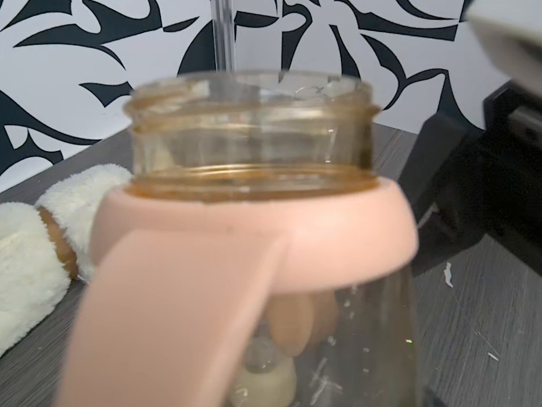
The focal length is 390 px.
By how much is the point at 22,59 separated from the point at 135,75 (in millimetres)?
207

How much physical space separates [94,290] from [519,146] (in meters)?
0.159

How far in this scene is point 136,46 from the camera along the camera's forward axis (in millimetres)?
711

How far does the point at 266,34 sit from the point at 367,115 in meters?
0.824

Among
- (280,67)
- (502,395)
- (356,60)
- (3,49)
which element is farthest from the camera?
(280,67)

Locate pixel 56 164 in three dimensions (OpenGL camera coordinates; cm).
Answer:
(-35.1, 6.1, -61.6)

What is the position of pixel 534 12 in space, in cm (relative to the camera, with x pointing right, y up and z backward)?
(5.0, 3.4, -7.6)

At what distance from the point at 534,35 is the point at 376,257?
53mm

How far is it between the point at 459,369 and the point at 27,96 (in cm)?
64.3

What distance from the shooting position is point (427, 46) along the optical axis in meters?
0.670

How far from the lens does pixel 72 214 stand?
0.347 metres

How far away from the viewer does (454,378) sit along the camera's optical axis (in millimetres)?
341

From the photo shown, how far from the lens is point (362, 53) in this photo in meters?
0.738

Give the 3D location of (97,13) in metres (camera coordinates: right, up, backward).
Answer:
(-0.290, 0.299, -0.627)

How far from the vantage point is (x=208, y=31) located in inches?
33.85

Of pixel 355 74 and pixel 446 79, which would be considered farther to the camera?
pixel 355 74

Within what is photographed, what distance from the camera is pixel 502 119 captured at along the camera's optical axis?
15.9cm

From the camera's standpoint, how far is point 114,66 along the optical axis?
680 millimetres

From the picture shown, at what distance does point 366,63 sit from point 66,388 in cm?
76.6

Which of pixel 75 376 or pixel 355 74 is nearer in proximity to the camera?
pixel 75 376

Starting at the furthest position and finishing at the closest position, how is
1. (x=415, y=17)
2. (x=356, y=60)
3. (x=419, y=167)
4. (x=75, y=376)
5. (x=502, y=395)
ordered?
(x=356, y=60), (x=415, y=17), (x=502, y=395), (x=419, y=167), (x=75, y=376)

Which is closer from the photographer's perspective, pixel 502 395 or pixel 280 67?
pixel 502 395

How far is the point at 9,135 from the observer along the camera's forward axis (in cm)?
56.1
